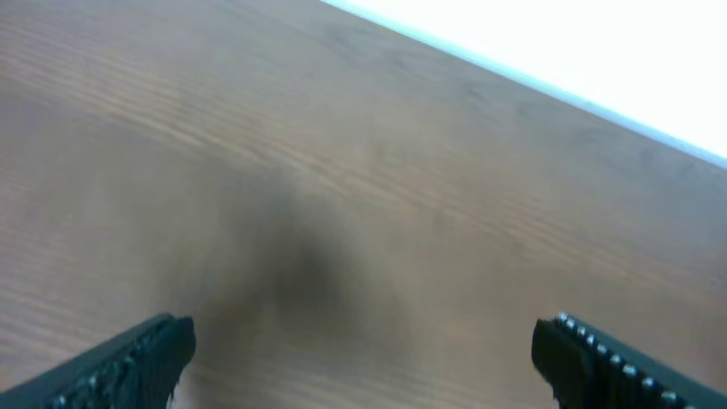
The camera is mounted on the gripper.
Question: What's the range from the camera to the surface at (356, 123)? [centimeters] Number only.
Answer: 40.2

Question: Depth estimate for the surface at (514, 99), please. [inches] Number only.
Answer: 21.2

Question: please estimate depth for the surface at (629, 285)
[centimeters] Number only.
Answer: 40.4

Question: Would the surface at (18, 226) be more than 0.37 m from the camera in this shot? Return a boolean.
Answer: false

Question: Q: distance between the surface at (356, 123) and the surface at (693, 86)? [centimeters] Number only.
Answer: 57.1

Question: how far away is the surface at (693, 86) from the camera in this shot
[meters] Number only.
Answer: 0.582

